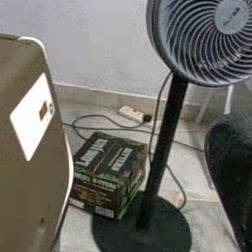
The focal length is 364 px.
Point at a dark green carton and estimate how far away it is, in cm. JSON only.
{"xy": [109, 174], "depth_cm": 102.1}
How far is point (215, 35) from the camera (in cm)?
63.5
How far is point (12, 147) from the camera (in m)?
0.31
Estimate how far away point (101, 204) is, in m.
1.04
